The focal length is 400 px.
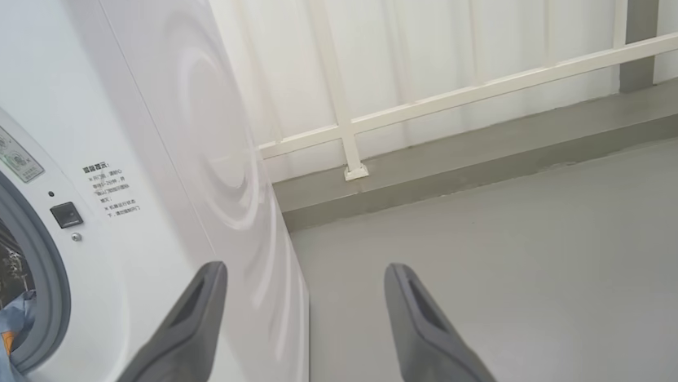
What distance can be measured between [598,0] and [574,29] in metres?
0.088

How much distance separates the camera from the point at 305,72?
1252 millimetres

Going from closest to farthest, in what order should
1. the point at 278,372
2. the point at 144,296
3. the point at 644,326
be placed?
the point at 144,296 < the point at 278,372 < the point at 644,326

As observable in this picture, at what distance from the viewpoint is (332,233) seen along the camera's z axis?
3.887 ft

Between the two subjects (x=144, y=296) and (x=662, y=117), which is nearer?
(x=144, y=296)

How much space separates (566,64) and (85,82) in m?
1.326

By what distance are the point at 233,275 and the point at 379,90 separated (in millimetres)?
981

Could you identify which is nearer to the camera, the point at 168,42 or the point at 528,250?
the point at 168,42

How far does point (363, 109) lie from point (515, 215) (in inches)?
21.83

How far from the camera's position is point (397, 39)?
1.234 metres

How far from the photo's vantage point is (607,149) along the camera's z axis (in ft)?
3.937

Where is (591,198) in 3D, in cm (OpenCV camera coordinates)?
(60.1, 2.2, 102.7)

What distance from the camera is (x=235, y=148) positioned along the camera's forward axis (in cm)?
59.4

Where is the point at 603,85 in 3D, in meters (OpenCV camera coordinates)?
(0.827, -0.327, 1.390)

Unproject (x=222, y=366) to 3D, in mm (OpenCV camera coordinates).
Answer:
(-123, 183, 389)

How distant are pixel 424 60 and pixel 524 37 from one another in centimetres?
28.5

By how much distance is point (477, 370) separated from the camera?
0.243 feet

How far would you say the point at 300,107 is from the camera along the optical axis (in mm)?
1291

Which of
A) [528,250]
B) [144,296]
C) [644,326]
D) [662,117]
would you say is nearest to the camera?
[144,296]

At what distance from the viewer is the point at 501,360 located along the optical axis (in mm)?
651

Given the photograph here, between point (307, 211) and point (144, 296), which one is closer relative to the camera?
point (144, 296)

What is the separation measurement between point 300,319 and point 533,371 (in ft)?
1.290

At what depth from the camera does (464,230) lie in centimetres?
103.2
